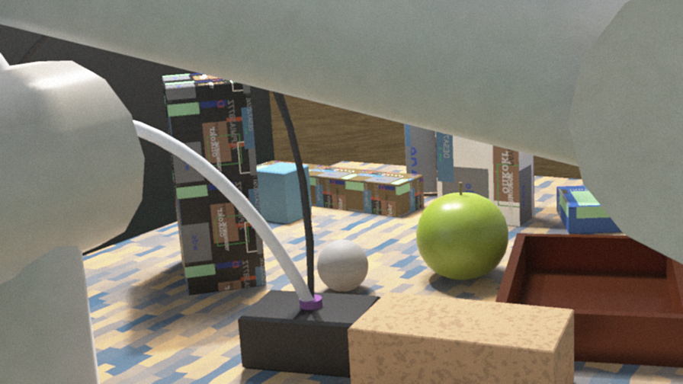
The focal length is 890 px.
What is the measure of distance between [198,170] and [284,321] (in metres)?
0.109

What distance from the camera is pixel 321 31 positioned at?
11.20 inches

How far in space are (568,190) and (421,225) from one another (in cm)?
23.0

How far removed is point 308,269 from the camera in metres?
0.564

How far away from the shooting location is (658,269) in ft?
2.254

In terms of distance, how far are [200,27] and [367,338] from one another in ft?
0.844

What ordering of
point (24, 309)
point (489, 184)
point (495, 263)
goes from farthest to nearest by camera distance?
1. point (489, 184)
2. point (495, 263)
3. point (24, 309)

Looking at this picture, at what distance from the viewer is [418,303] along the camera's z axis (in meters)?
0.540

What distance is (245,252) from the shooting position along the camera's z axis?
717 millimetres

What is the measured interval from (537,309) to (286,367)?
161mm

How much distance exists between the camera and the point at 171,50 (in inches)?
12.27

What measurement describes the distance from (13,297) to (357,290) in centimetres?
39.1

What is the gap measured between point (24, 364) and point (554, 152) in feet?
0.711

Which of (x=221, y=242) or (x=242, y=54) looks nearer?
(x=242, y=54)

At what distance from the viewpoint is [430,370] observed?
1.620ft

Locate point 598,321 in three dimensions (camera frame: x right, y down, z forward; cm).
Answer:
(15.8, 7.9, 54.4)

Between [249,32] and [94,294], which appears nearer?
[249,32]

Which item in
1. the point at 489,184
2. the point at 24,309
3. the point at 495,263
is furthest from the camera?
the point at 489,184

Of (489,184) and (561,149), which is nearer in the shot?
(561,149)

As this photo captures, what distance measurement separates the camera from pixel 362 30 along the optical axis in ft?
0.918

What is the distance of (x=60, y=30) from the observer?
0.328m

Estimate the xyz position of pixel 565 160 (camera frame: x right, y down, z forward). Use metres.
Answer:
(0.074, -0.010, 0.292)

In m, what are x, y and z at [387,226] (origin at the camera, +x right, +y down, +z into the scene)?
(0.046, 0.034, 0.875)
